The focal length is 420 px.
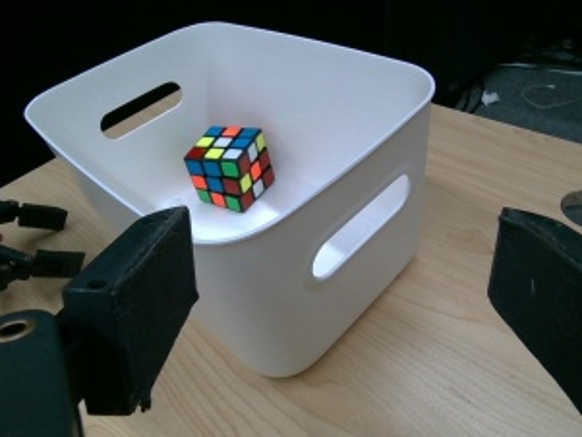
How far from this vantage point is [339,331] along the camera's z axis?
10.96 inches

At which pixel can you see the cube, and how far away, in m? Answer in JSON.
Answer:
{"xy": [229, 167], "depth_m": 0.374}

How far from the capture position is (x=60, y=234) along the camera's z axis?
0.444 m

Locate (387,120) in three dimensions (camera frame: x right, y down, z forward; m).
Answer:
(0.070, -0.070, 0.300)

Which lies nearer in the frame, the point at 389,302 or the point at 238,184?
the point at 389,302

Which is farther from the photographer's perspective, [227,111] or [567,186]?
[227,111]

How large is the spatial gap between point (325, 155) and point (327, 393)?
0.655 ft

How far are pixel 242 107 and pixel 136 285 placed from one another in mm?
367

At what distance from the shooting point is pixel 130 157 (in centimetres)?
39.6

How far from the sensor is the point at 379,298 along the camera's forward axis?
1.037ft

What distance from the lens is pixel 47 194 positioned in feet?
1.644

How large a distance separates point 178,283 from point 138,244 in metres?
0.014

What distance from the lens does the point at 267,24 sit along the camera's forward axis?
42.13 inches

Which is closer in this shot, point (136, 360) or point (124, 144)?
point (136, 360)

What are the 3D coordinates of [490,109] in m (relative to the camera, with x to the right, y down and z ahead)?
(0.765, -0.420, 1.577)

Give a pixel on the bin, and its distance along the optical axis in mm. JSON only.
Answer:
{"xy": [364, 132], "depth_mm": 326}

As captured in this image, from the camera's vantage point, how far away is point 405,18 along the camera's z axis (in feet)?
4.589

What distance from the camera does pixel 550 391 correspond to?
24.6 cm

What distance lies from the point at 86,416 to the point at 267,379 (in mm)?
127
